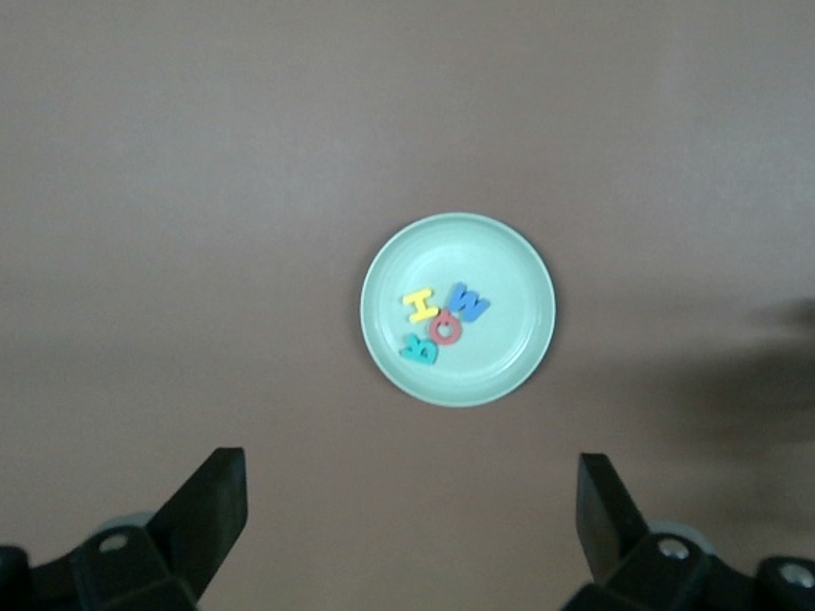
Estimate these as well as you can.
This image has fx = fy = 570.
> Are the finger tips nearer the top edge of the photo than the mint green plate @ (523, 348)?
No
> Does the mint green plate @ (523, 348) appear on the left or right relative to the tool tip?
Right
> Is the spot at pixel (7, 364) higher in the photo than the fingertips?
Yes
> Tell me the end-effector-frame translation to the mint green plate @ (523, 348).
Right: 8.8 cm, then down: 5.9 cm, then forward: 42.3 cm
